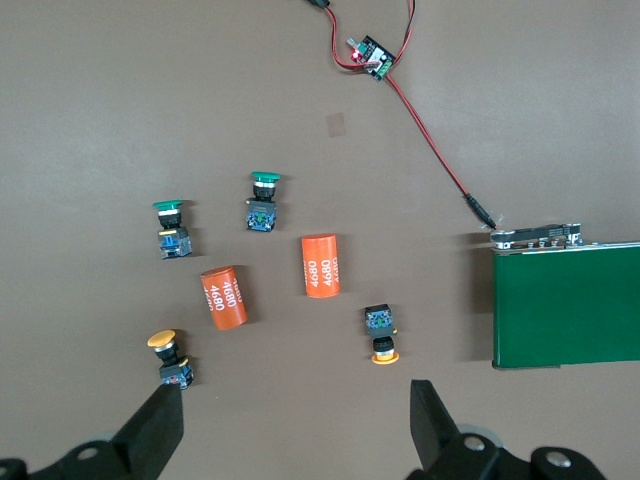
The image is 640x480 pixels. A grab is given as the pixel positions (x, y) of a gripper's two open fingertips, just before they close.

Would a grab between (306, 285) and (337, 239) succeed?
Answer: No

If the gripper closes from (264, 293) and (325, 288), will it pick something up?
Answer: No

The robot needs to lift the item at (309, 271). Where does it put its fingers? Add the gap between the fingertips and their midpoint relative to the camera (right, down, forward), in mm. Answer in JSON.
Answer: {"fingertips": [[298, 265], [345, 261]], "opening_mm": 65, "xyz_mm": [-2, 27, 538]}

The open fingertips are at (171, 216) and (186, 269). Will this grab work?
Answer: No

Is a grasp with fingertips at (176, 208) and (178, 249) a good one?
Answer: No

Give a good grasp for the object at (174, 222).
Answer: [[150, 232], [203, 227]]

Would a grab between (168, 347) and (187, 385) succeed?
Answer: No

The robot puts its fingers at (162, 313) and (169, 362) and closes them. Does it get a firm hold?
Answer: No

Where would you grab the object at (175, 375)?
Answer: [[149, 348], [202, 364]]

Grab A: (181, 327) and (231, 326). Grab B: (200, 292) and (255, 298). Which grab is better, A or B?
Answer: B

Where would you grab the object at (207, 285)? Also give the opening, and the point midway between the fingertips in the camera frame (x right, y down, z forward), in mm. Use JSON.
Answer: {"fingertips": [[201, 299], [255, 290]], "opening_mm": 80, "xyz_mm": [-135, 72, 549]}

